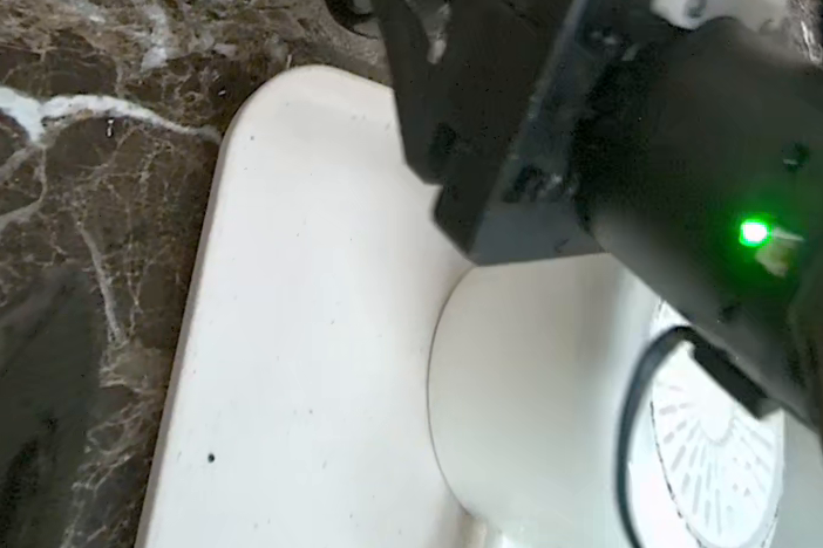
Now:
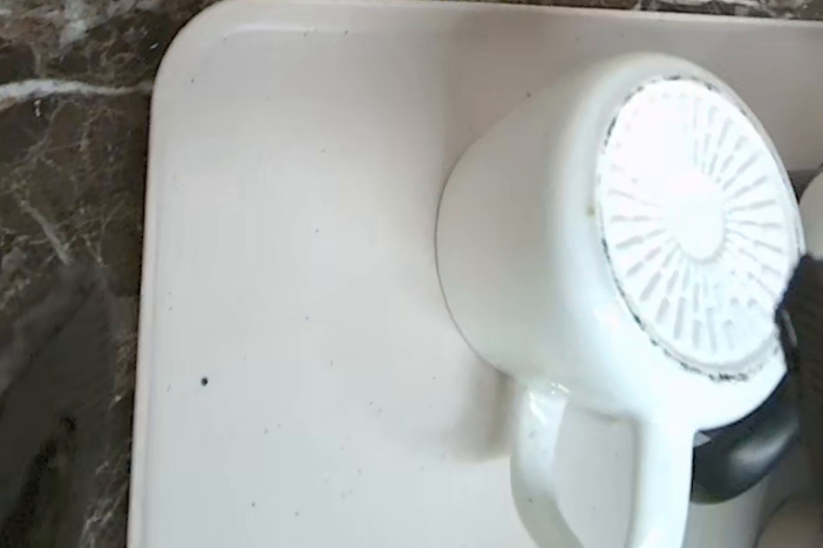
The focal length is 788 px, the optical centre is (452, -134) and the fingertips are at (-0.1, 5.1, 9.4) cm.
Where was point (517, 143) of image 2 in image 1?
[559, 287]
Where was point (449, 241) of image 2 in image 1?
[447, 367]
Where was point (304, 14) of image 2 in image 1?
[360, 99]
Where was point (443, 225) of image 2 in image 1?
[441, 348]
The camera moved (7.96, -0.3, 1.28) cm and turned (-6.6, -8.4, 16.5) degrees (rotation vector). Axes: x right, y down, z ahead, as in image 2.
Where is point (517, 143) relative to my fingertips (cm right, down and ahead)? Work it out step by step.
Same point in image 1: (559, 287)
Lens distortion: small
With the camera's turn undone = (559, 287) rotated by (6.6, 8.4, -16.5) degrees = (773, 129)
Parallax in x = 773 - 517 = 256 px
Pixels from centre = 773 - 452 = 321 px
Depth = (focal length × move right - pixels from centre × move ahead) / parallax = (788 × 7.96 - 321 × 1.28) / 256 = (6272.48 - 410.88) / 256 = 5861.6 / 256 = 22.9 cm
Right of the camera ≈ 1.9 cm
Down from the camera ≈ 7.5 cm
Offset = (right, down, depth) - fingertips = (1.9, 7.5, 22.9) - (-0.1, 5.1, 9.4) = (2.0, 2.4, 13.5) cm
If I closed now, would that point be between the fingertips? no
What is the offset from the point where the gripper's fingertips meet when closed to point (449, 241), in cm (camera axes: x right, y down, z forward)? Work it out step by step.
Same point in image 1: (447, 367)
Lens distortion: small
With the camera's turn undone = (447, 367) rotated by (6.6, 8.4, -16.5) degrees = (683, 224)
Parallax in x = 683 - 449 = 234 px
Pixels from centre = 683 - 452 = 231 px
Depth = (focal length × move right - pixels from centre × move ahead) / parallax = (788 × 7.96 - 231 × 1.28) / 234 = (6272.48 - 295.68) / 234 = 5976.8 / 234 = 25.5 cm
Right of the camera ≈ -0.1 cm
Down from the camera ≈ 11.4 cm
Offset = (right, down, depth) - fingertips = (-0.1, 11.4, 25.5) - (-0.1, 5.1, 9.4) = (0.0, 6.3, 16.1) cm
If I closed now, would that point be between the fingertips? no
